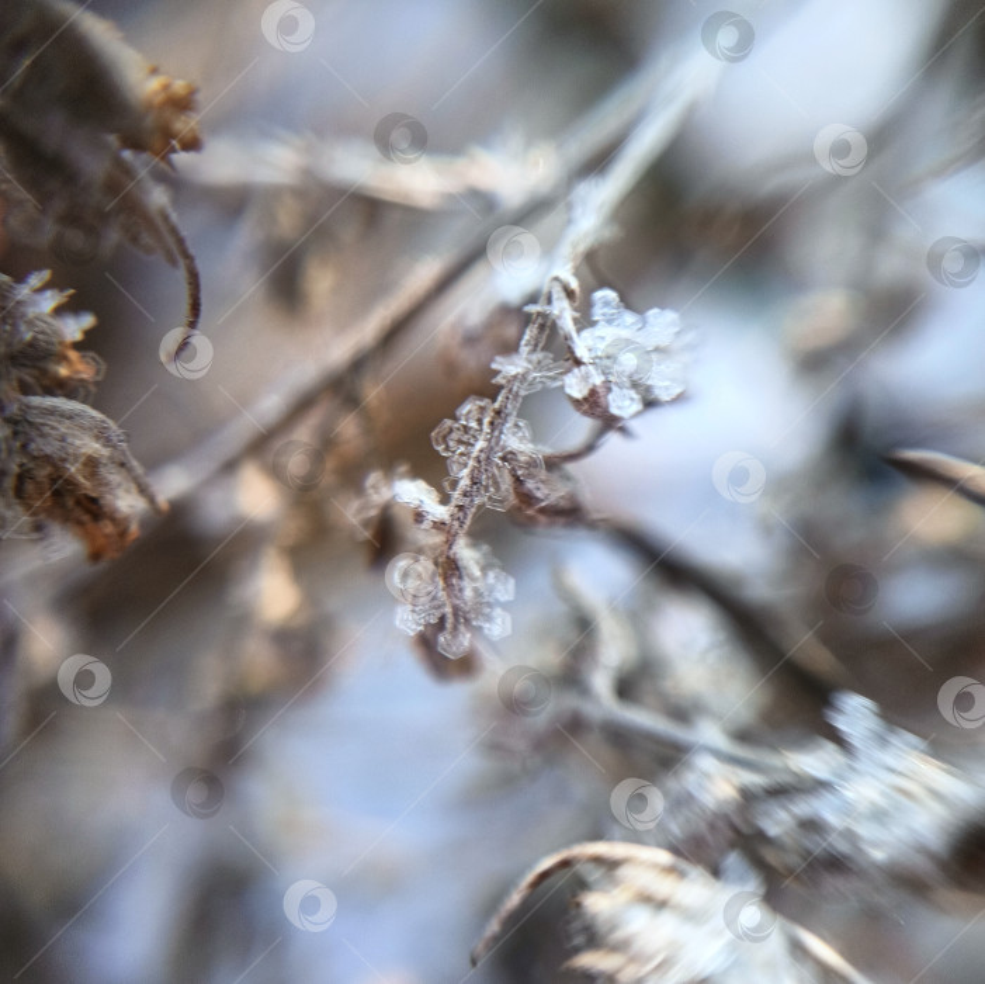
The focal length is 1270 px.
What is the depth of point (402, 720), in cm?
3.4
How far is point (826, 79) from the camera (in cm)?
3.6
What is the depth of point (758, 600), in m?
0.03
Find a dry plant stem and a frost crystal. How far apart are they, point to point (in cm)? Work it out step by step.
Dry plant stem: at (457, 263), depth ≈ 3.5 cm
Frost crystal: at (624, 360), depth ≈ 2.5 cm
Offset in the image plane ≈ 0.5 cm
Depth offset = 3.5 − 2.5 = 1.0 cm
Total distance = √(offset in the image plane² + depth offset²) = √(0.5² + 1.0²) = 1.1 cm
